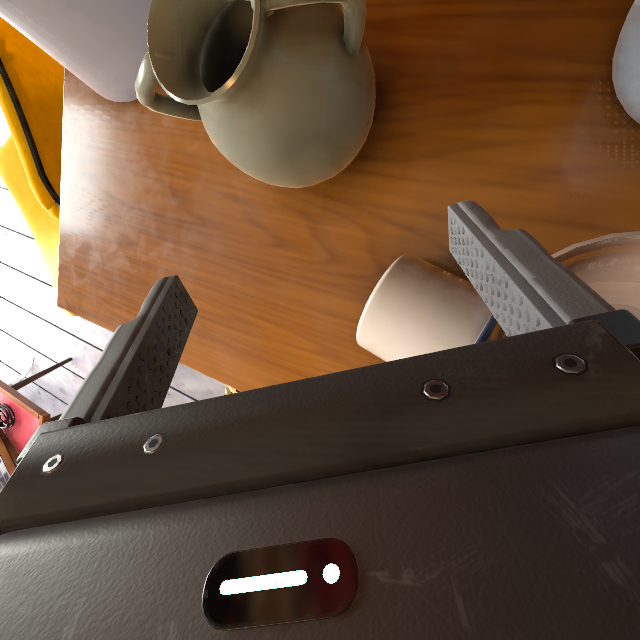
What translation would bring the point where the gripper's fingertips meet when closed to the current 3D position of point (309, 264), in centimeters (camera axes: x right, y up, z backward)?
(-0.7, 3.1, -20.8)

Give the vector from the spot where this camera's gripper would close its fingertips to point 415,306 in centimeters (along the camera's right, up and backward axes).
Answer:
(6.7, -1.5, -9.1)

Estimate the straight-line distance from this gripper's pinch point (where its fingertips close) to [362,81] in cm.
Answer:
15.9

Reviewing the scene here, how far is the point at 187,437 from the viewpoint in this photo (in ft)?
0.213

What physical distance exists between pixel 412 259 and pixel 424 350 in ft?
0.225

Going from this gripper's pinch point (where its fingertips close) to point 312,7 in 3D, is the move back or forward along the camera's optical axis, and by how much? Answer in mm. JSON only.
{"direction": "forward", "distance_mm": 58}

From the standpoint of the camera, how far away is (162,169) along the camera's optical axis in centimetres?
42.2

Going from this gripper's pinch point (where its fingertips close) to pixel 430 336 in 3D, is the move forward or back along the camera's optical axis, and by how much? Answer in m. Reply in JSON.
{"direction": "forward", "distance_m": 0.086}

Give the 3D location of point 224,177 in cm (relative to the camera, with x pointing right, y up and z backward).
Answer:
(-10.2, 15.2, -38.7)

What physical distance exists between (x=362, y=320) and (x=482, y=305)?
0.260ft

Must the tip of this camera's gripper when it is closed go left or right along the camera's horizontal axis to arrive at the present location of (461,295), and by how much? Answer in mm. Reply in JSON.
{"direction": "right", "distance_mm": 97}

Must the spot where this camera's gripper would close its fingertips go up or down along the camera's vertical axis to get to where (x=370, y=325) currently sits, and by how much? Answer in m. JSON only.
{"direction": "down", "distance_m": 0.028}

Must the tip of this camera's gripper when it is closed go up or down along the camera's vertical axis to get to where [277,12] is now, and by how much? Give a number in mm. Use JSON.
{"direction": "up", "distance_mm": 146}

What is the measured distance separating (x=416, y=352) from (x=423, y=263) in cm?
6.6

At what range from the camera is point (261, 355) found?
1.312 feet

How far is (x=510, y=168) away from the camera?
10.85 inches

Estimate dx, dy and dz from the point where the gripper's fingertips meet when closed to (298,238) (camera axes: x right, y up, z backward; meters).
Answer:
(-0.018, 0.057, -0.209)

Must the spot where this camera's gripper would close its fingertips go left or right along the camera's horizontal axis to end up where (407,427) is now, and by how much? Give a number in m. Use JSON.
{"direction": "right", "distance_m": 0.017}

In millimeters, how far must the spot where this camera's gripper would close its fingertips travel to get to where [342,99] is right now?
138

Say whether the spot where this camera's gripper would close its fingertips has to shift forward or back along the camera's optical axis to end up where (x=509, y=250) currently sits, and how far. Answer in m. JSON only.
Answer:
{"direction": "back", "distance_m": 0.047}
